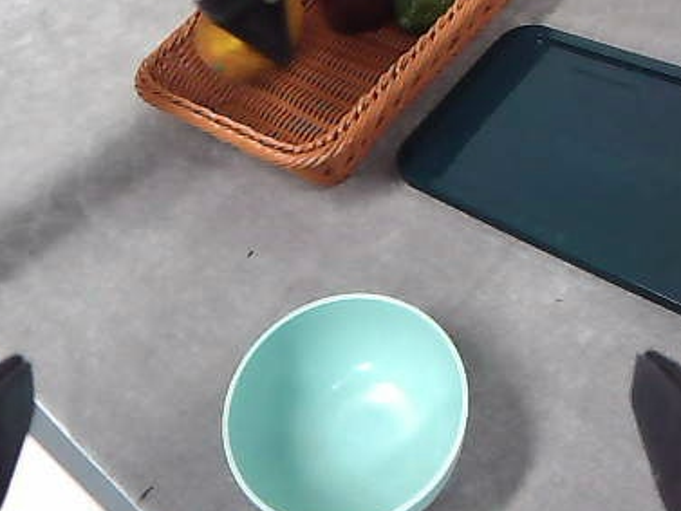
[request] How much further along its pointing direction must the tool tip go to reach the level of the plate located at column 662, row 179? Answer in a sentence.
[reply] The plate lies ahead of the gripper tips, along the gripper axis, by 346mm.
[request] how far sideways is the plate from the tool tip
Answer in a sentence.
[reply] To line the gripper up with the plate, it needs to move 194mm right.
[request] What is the vertical displacement of the bowl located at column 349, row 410 from the gripper axis in the end effector's frame? Answer in a sentence.
[reply] The vertical component of the bowl's offset from the gripper axis, in the wrist image, is 199mm down.
[request] I need the approach-axis distance from the fingertips to the bowl. Answer in a sentence.
[reply] Measured along the approach axis, the fingertips are short of the bowl by 258mm.
